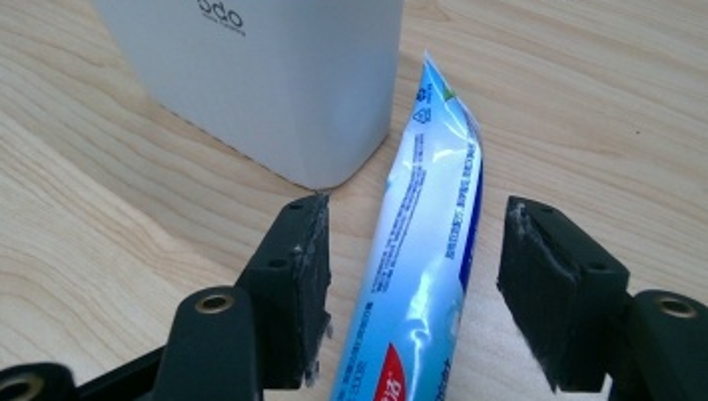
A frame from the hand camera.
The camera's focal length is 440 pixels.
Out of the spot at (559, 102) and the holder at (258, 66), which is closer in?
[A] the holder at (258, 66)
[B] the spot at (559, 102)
[A]
